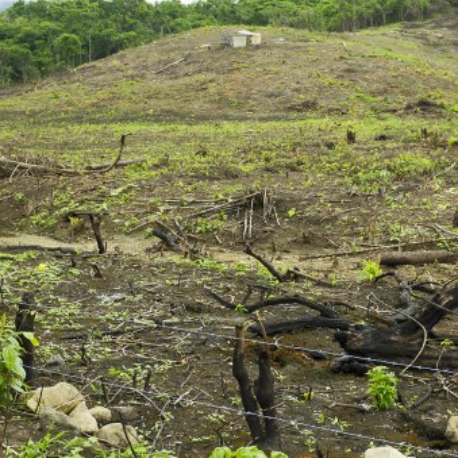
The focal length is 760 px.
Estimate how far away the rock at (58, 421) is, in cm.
548.0
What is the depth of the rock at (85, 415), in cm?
549.2
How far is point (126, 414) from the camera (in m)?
5.879
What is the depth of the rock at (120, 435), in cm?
535.9
